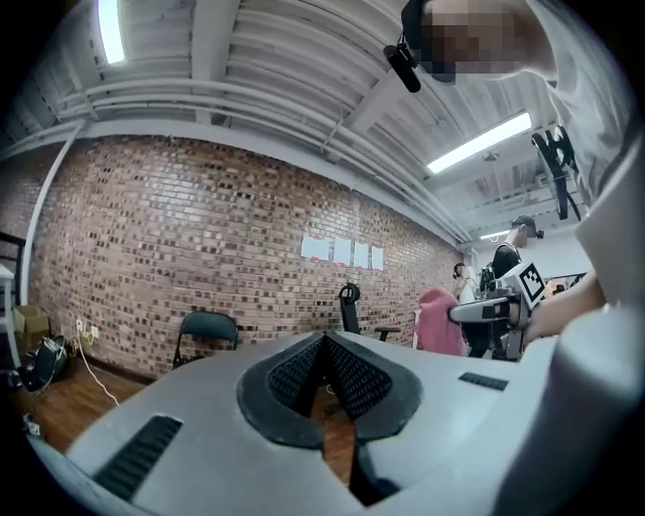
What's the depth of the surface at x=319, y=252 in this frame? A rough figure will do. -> 5 ft
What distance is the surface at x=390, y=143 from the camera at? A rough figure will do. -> 5 ft
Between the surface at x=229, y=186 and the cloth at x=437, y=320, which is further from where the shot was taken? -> the surface at x=229, y=186
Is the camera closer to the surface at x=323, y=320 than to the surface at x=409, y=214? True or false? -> true
